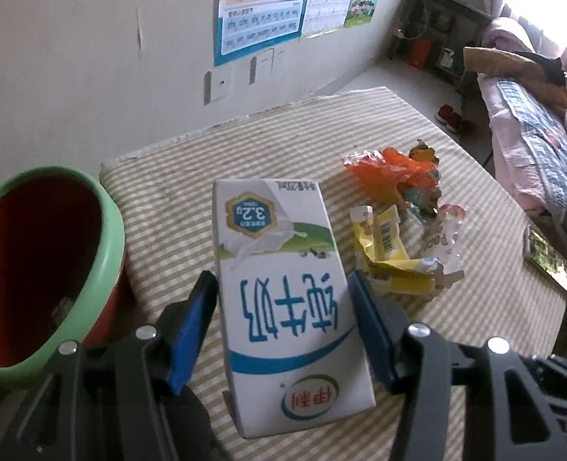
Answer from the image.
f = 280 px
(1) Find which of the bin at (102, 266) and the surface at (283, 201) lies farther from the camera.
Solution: The bin at (102, 266).
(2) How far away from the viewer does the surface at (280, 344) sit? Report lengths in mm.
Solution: Approximately 98 mm.
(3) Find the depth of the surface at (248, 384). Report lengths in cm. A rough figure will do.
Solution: Approximately 9 cm.
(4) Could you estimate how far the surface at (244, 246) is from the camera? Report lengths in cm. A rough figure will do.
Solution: Approximately 12 cm.
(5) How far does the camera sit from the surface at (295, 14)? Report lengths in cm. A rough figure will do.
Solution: Approximately 69 cm.
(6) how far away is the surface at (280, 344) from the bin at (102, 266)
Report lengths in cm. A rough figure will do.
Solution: Approximately 17 cm.
